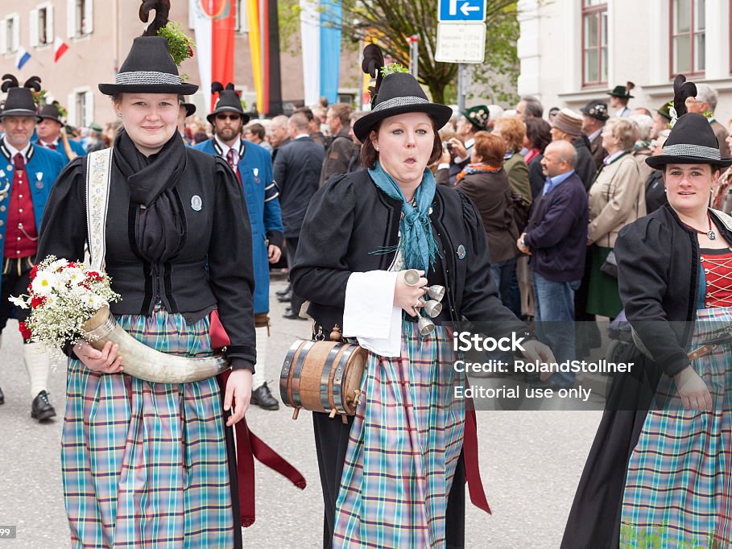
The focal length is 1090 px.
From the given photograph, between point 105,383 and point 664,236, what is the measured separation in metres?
2.05

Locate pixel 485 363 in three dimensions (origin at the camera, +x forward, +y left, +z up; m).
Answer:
(3.79, -0.42, -0.31)

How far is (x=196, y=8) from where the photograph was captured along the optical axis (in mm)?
18080

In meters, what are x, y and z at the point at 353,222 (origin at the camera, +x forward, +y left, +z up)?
(3.67, 0.04, 0.17)

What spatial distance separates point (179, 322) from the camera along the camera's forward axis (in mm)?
3579

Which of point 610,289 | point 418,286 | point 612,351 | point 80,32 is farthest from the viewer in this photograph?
point 80,32

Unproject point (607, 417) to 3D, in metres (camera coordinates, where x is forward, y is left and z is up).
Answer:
(4.16, -0.92, -0.54)

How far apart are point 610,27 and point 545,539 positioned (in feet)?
42.8

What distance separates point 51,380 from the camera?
27.2 feet

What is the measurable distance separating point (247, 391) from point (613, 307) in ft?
16.8

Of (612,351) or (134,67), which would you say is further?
(612,351)

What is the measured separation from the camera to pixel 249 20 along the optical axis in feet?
61.1

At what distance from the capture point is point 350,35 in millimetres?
22733

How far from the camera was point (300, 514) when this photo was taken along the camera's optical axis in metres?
5.24

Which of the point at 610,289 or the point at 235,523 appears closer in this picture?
the point at 235,523

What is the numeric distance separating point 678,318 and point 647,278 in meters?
0.19

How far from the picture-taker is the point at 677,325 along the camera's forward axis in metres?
3.98

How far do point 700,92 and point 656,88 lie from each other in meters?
7.66

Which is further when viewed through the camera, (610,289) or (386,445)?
(610,289)

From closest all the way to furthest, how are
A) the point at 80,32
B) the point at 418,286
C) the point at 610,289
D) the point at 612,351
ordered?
the point at 418,286, the point at 612,351, the point at 610,289, the point at 80,32

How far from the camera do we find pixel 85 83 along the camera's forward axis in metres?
38.8

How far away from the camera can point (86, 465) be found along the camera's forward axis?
3.55 meters

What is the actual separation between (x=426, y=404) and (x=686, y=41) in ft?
44.1
